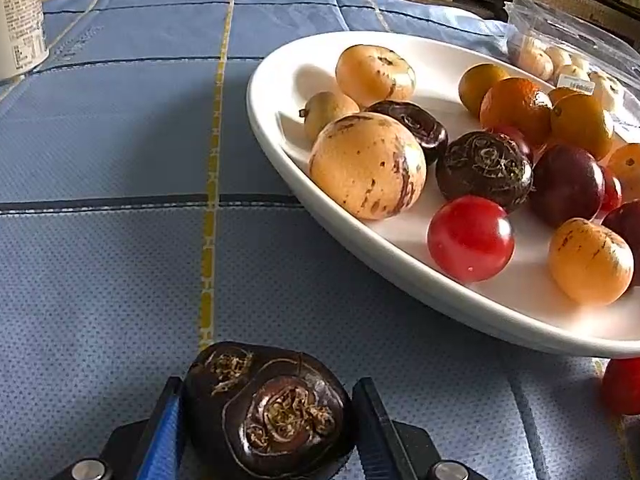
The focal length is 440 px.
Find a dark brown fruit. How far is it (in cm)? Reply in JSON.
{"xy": [271, 421], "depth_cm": 10.2}
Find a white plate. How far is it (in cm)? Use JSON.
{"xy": [508, 311], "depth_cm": 10.9}
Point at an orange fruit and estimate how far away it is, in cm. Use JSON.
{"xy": [516, 103], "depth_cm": 19.4}
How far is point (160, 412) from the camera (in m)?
0.10
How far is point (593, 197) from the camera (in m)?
0.16
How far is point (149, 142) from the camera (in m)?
0.21
